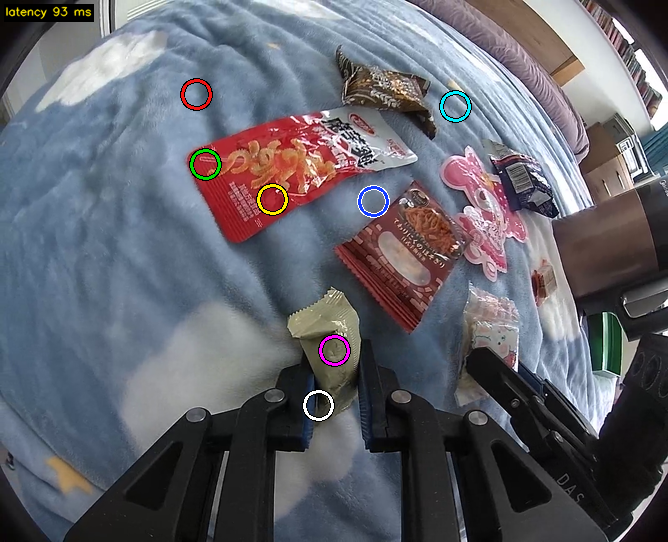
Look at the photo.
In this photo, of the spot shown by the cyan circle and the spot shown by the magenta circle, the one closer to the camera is the spot shown by the magenta circle.
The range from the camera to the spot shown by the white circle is 100 millimetres.
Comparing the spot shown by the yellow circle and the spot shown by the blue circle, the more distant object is the spot shown by the blue circle.
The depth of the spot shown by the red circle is 119 millimetres.
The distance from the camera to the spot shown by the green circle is 113 millimetres.
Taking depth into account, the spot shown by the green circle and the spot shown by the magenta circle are 113 millimetres apart.
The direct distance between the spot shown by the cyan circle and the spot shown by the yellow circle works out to 233 millimetres.
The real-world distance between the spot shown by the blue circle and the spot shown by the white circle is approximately 112 millimetres.
